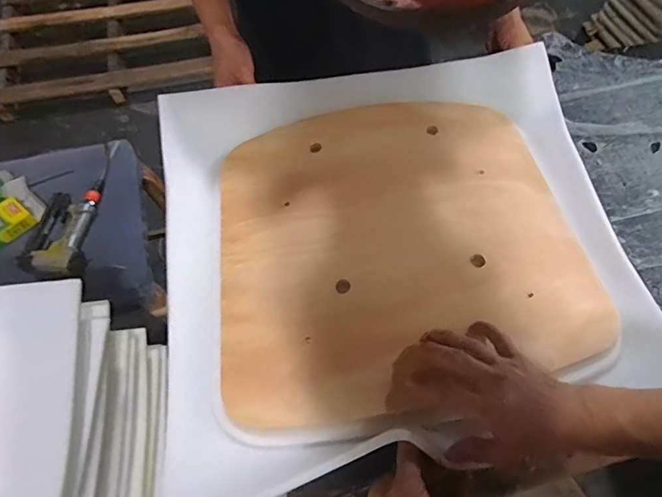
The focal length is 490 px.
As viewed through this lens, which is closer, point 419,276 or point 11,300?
point 419,276

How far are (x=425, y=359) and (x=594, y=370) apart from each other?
0.651ft

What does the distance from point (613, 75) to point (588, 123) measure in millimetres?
202

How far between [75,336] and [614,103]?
131.3 cm

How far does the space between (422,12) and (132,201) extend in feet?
3.637

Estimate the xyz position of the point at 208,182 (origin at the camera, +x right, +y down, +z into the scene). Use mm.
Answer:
(-165, -90, 708)

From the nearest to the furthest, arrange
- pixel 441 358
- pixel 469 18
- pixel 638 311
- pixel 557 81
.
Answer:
1. pixel 469 18
2. pixel 441 358
3. pixel 638 311
4. pixel 557 81

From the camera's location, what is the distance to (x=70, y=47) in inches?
95.83

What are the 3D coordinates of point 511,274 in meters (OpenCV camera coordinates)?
(0.223, 0.033, 0.572)

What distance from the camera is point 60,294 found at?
809 mm

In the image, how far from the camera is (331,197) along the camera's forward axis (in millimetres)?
649

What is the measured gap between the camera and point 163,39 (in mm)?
2482

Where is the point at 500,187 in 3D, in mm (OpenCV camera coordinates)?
(234, -83, 646)

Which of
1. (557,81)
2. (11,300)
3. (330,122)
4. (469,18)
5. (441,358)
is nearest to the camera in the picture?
(469,18)

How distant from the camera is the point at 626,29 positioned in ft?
6.685

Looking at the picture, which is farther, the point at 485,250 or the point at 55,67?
the point at 55,67

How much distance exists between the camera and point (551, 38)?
1.292 meters

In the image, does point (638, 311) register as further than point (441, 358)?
Yes

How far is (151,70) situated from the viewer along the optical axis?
2337mm

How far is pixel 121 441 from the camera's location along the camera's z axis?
2.951ft

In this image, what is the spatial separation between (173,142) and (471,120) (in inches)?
16.69

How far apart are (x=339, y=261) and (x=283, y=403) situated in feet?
0.579

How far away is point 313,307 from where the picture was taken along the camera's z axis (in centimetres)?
57.1
